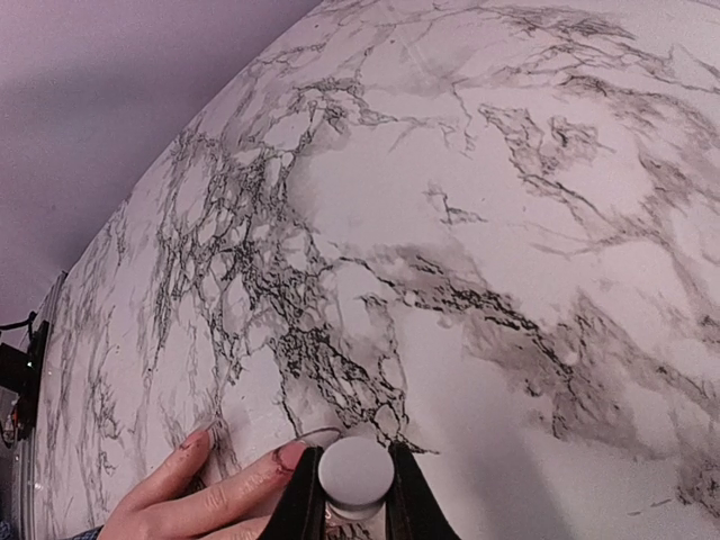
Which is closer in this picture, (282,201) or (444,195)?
(444,195)

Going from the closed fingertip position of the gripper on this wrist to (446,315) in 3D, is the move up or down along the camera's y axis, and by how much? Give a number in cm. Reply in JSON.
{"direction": "up", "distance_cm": 3.4}

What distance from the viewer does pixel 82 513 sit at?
20.9cm

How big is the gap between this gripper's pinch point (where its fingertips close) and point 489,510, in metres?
0.047

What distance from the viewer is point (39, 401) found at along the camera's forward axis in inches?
14.68

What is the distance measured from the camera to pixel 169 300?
0.863 feet

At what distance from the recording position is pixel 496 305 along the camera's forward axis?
129 millimetres

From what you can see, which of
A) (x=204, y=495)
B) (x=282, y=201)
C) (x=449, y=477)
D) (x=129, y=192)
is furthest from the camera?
(x=129, y=192)

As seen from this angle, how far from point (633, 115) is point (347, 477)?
0.174m

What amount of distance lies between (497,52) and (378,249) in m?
0.143

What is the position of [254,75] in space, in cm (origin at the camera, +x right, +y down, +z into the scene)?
(-11.5, -23.1, 42.0)

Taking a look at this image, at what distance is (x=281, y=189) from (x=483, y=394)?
0.180 meters

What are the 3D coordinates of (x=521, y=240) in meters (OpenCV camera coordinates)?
(0.064, -0.010, 0.136)

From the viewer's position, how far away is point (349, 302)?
0.552 ft

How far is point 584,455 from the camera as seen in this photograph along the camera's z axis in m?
0.090

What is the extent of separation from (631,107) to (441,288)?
120 millimetres

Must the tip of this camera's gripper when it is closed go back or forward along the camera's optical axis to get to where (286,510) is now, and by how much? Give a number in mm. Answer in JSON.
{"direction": "back", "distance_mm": 32}

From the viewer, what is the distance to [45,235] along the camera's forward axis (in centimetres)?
53.5

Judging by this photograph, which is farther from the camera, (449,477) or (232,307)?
(232,307)

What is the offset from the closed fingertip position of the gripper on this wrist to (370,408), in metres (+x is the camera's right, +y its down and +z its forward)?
(0.006, 0.001, 0.044)

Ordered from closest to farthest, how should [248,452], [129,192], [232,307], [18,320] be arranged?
1. [248,452]
2. [232,307]
3. [129,192]
4. [18,320]

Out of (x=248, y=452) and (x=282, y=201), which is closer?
(x=248, y=452)

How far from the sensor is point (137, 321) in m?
0.281

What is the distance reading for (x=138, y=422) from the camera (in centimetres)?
21.5

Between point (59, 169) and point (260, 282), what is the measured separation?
52.0 cm

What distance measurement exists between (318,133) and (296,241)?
0.298 ft

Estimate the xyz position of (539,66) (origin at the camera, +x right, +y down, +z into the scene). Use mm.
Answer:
(101, -107, 172)
